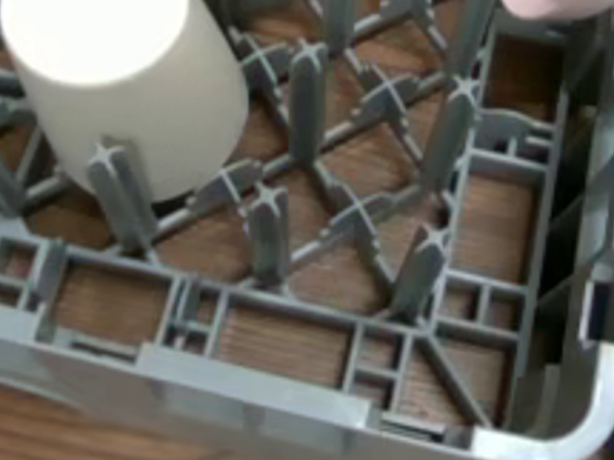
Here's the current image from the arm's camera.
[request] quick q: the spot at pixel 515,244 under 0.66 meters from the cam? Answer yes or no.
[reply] Yes
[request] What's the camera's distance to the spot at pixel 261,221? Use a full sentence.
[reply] From the viewpoint of this photo, the spot at pixel 261,221 is 0.303 meters away.
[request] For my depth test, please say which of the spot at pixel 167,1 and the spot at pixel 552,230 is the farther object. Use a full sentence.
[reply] Of the spot at pixel 167,1 and the spot at pixel 552,230, the one sitting further away is the spot at pixel 552,230.
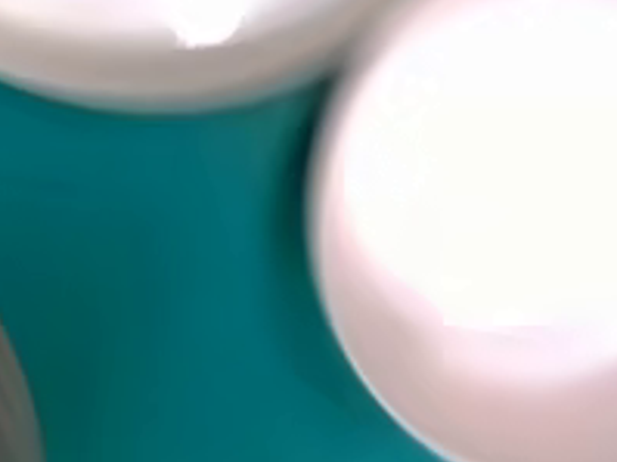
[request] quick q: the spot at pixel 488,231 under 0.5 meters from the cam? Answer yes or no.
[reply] Yes
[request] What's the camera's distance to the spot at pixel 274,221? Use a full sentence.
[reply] From the viewpoint of this photo, the spot at pixel 274,221 is 0.260 meters away.
